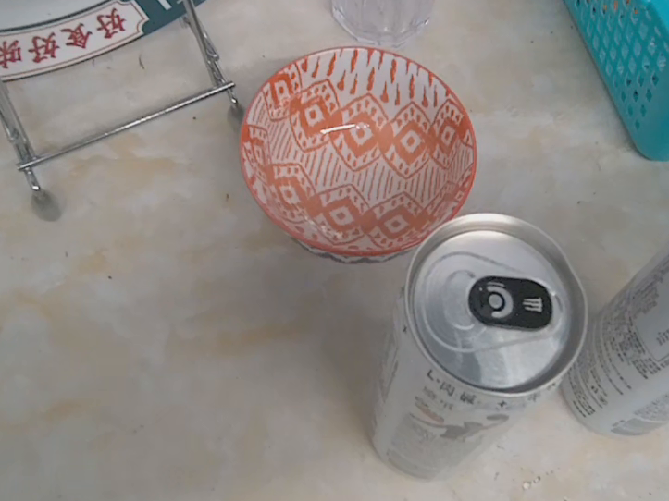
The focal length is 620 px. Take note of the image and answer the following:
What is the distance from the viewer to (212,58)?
1.123 ft

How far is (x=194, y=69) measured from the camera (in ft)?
1.258

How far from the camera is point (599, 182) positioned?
36.1 cm

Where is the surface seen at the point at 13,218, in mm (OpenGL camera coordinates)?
(-166, 15, -340)

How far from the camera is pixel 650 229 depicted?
0.349m

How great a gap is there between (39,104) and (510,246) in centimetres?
29.7

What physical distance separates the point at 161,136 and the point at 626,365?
26.8 centimetres

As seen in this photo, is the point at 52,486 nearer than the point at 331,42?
Yes

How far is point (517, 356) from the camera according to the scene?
17.0 cm

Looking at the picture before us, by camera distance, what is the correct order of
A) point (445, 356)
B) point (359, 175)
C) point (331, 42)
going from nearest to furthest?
point (445, 356)
point (359, 175)
point (331, 42)

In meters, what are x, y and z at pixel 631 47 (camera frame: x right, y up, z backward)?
(0.164, 0.104, -0.329)

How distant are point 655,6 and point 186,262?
0.851ft

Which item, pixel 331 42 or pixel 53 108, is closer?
pixel 53 108

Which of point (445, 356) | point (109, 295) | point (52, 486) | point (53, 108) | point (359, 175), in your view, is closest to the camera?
point (445, 356)

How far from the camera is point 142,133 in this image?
36.4cm

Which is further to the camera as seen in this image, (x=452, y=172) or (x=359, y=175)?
(x=359, y=175)

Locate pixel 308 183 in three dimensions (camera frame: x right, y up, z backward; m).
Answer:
(-0.012, 0.033, -0.340)

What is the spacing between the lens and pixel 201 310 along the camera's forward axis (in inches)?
12.63

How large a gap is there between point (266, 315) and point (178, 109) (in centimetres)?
13.1

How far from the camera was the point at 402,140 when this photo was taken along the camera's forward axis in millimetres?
345

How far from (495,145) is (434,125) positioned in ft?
0.203

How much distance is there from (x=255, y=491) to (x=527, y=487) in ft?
0.416

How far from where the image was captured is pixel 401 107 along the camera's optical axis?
33.7 centimetres
